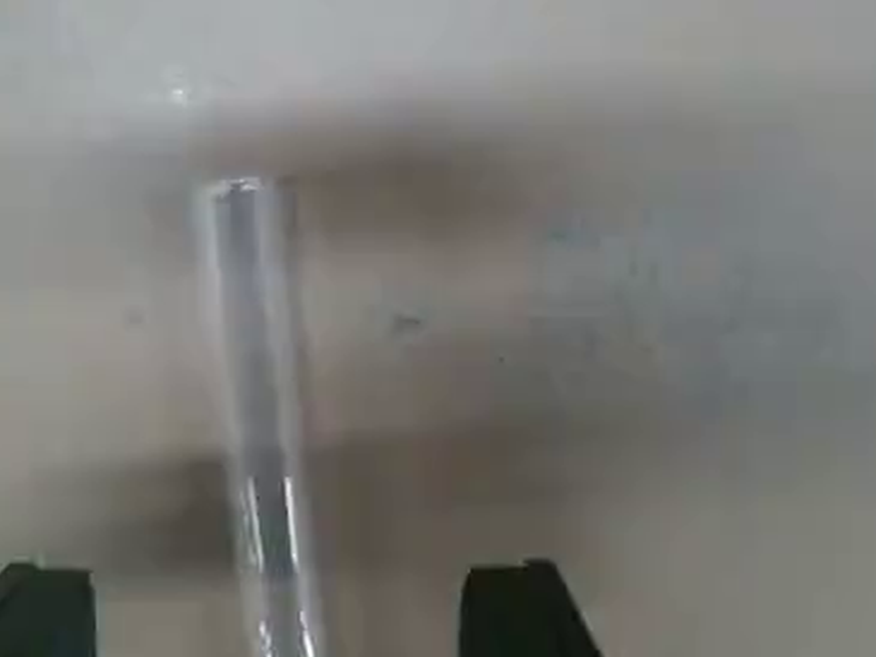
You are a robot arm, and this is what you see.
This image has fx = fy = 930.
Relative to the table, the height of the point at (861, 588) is 0 cm.
